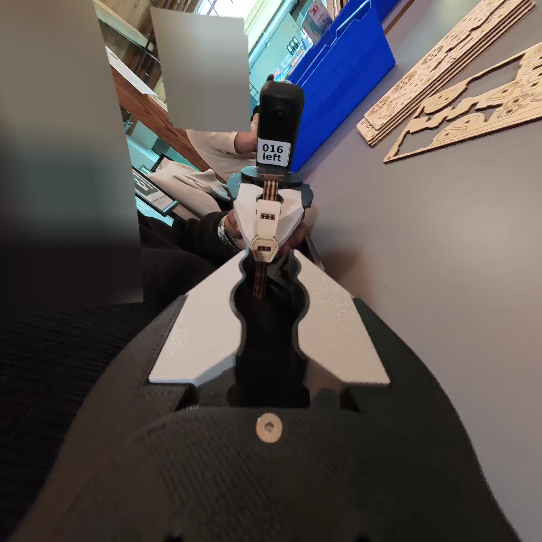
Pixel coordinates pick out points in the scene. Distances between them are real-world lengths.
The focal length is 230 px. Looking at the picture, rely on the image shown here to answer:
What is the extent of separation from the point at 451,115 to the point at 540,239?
0.17m

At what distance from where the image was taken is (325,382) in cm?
6.7

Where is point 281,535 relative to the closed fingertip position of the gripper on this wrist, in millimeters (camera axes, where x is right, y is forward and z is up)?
(2, -116, -58)

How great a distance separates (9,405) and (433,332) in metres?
0.23

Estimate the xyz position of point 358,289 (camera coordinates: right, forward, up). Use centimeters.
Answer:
(7.2, 18.7, -1.5)

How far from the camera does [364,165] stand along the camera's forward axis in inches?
11.51

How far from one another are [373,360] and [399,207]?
0.18 m

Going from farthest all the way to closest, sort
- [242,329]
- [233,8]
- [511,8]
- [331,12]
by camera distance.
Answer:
[233,8] > [331,12] > [511,8] > [242,329]

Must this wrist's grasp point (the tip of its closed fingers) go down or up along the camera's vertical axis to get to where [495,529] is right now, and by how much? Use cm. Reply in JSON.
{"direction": "down", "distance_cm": 6.0}

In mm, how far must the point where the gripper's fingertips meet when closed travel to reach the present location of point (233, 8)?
6739

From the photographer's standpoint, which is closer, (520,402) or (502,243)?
(520,402)

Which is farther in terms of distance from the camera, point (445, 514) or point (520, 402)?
point (520, 402)

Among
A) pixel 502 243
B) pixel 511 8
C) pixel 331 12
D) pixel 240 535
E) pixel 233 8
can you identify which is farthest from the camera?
pixel 233 8

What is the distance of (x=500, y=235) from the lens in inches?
5.09

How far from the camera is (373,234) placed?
0.690 ft

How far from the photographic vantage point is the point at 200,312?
8.6 centimetres

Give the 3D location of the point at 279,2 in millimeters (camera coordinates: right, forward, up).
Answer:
(163, 4314, 5096)

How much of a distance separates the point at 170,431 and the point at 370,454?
1.66 inches

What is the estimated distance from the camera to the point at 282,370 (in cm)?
18.7

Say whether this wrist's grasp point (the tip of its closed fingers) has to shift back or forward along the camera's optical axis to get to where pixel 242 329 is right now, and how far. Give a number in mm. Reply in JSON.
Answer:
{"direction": "back", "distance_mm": 74}

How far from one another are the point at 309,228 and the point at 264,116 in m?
0.14

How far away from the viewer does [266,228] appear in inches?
5.97

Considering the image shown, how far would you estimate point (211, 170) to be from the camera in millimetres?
1444

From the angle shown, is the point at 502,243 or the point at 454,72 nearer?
the point at 502,243

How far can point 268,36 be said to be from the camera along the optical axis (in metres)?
4.60

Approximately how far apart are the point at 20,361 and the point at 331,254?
248mm

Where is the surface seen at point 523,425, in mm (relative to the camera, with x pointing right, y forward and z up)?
(97, 87, -59)
